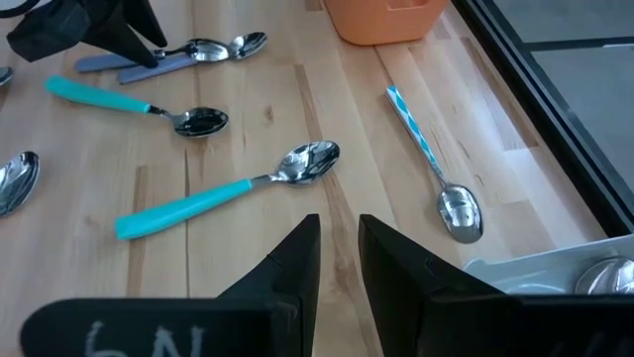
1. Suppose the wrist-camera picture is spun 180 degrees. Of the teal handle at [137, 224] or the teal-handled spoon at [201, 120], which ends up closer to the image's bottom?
the teal-handled spoon
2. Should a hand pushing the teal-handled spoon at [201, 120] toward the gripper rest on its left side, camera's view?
yes
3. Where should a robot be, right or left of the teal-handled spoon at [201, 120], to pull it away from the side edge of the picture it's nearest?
right
